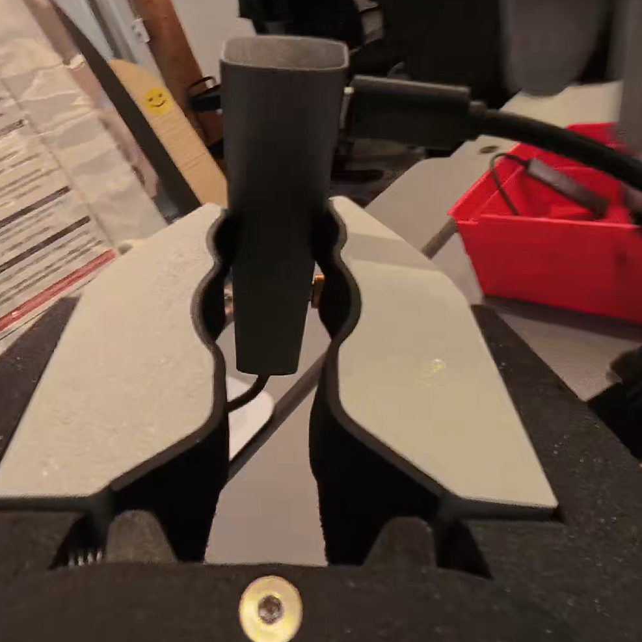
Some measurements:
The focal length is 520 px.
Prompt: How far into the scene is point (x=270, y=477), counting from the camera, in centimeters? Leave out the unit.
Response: 45.6

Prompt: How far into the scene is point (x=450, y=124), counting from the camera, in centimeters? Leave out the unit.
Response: 10.8

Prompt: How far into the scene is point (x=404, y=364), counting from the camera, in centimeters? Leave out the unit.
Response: 8.4

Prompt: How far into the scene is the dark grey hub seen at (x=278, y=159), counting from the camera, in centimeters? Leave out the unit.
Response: 10.3

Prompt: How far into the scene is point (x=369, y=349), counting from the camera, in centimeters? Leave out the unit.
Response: 8.7

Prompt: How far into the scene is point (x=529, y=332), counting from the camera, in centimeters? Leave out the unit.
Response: 50.3

